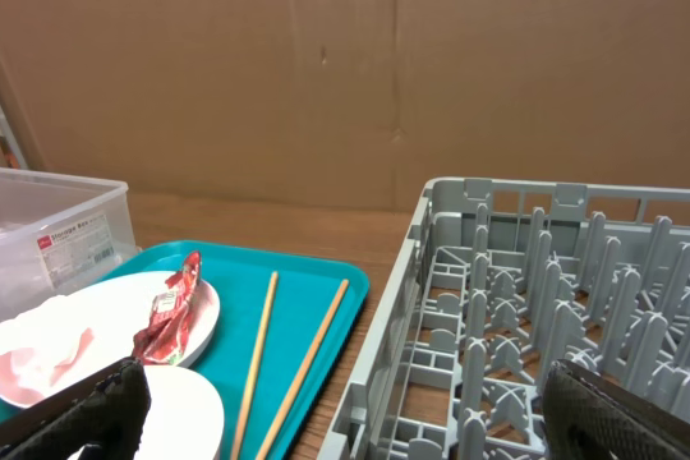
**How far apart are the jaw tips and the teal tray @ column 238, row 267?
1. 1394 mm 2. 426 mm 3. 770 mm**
2

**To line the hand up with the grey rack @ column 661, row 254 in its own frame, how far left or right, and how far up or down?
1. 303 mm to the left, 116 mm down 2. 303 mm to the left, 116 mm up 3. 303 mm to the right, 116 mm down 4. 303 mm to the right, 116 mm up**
3

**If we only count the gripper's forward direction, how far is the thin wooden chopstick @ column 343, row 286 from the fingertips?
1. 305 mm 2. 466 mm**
1

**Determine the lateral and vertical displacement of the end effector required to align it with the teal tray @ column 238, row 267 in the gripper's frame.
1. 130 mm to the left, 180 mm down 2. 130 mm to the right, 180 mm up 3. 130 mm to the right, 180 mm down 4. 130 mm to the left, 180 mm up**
1

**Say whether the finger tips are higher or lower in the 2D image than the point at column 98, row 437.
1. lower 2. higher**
2

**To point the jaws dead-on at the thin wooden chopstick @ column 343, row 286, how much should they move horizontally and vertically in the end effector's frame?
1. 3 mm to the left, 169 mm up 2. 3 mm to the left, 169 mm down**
2

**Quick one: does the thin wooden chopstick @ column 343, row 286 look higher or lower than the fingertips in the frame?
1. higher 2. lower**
1

